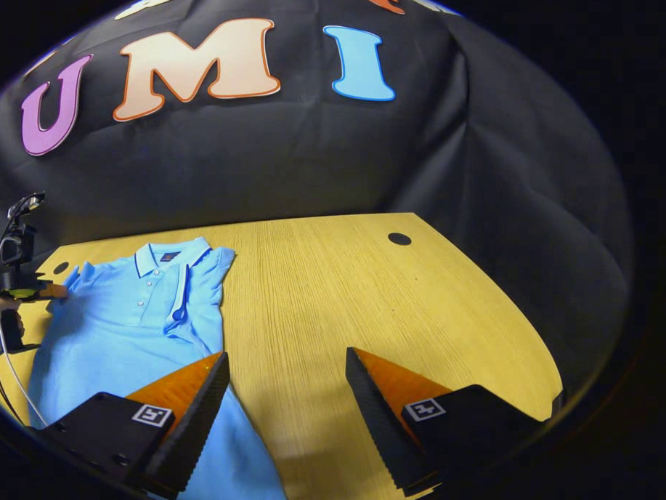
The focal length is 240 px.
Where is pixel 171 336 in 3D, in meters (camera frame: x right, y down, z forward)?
(-0.204, 0.129, 0.228)

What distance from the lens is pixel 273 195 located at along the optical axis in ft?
1.669

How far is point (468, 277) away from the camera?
408mm

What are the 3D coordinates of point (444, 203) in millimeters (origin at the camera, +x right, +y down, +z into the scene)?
(402, -185, 744)

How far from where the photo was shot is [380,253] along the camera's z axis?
17.89 inches

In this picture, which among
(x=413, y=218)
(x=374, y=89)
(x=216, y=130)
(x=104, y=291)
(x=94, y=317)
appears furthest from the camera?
(x=413, y=218)

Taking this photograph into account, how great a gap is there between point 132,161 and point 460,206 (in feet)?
3.352

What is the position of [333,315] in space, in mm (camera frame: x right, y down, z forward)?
(2, 102, 311)

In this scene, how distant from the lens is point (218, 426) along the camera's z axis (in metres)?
0.146

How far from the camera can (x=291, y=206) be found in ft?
1.779

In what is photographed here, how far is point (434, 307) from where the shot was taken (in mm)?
336

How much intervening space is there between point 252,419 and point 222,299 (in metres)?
0.204

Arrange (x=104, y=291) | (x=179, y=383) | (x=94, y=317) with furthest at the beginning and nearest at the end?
(x=104, y=291), (x=94, y=317), (x=179, y=383)

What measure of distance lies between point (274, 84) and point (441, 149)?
1.777 feet

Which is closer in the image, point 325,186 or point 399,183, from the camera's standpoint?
point 325,186

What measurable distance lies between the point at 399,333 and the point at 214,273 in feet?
0.981

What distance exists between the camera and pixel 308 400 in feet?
0.648

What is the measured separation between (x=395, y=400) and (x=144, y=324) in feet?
1.092

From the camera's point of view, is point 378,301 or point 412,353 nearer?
point 412,353

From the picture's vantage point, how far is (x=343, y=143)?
49.2 centimetres

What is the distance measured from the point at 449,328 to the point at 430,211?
0.539 metres

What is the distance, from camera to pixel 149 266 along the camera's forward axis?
0.333 meters

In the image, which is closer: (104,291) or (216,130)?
(104,291)
